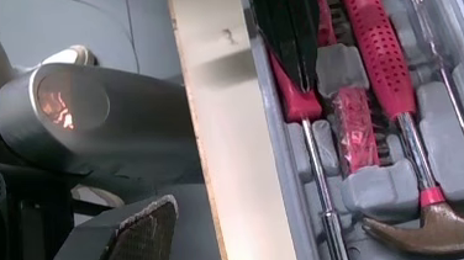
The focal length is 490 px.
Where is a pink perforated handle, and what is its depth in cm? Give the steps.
Pixel: (378, 43)
Edges: (359, 48), (395, 35)
Size in the image = √((395 - 359)² + (48 - 35)²) = 38 px
True size ≈ 2.2 cm
Depth = focal length · true size / size in the image = 490 · 2.2 / 38 = 28.4 cm
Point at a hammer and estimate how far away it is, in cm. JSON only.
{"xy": [447, 232], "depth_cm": 23.8}
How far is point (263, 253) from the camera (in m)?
0.26
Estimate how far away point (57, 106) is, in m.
0.37
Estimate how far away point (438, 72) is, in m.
0.27
